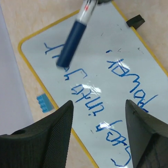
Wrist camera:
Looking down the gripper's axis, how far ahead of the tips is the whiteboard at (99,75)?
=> The fingertips would come level with the whiteboard at (99,75) after a forward move of 108 mm.
